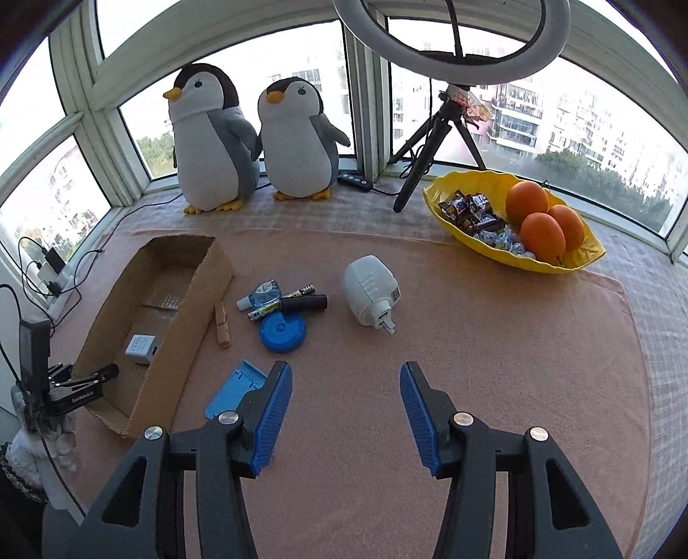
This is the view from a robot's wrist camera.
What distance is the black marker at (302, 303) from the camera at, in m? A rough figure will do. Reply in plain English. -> Roughly 0.28 metres.
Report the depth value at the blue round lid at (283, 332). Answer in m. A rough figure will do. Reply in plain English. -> That's 0.27 metres.
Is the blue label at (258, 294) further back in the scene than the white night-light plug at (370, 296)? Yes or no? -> Yes
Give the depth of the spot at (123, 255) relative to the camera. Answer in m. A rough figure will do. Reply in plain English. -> 0.43 metres from the camera.
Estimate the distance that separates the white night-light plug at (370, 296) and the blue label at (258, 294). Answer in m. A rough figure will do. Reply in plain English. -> Roughly 0.14 metres.
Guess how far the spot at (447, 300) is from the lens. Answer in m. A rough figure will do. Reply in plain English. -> Close to 0.29 metres.
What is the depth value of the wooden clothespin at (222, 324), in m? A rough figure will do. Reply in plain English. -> 0.29 metres, roughly.
